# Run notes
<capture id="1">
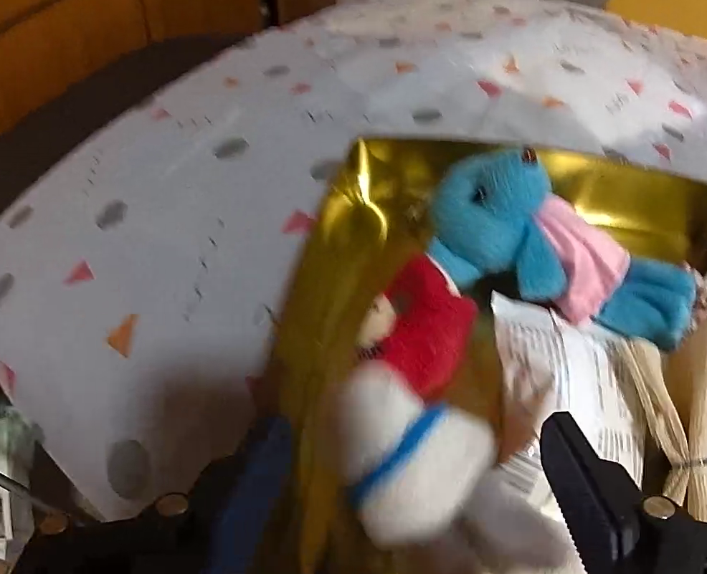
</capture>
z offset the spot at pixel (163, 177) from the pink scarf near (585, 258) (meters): 0.16
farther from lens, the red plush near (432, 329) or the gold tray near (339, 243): gold tray
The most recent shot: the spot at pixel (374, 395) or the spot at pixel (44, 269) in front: spot at pixel (374, 395)
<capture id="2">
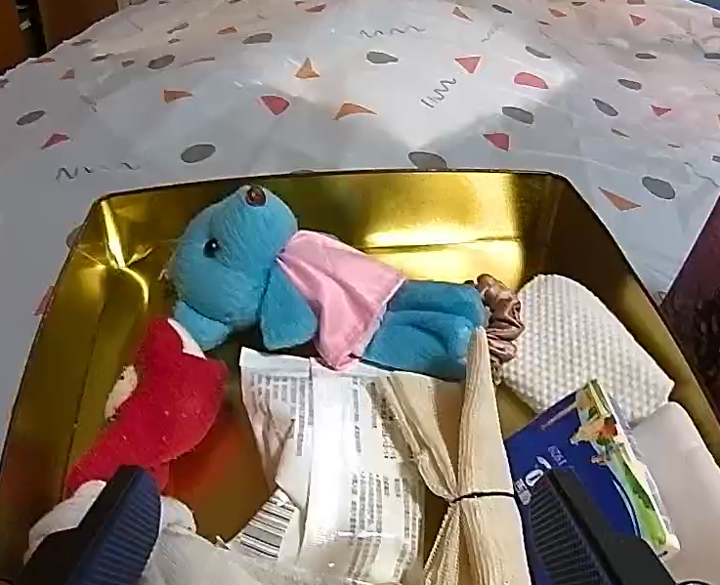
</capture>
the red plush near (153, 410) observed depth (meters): 0.23
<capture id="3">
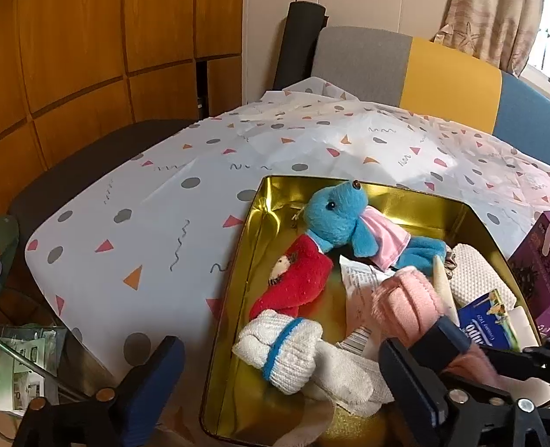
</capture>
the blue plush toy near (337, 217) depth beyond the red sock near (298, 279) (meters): 0.03
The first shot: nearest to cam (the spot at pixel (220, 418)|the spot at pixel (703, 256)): spot at pixel (220, 418)
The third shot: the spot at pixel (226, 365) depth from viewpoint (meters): 0.17
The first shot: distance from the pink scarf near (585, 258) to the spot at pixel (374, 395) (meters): 0.12
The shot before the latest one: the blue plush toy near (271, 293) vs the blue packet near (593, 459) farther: blue plush toy
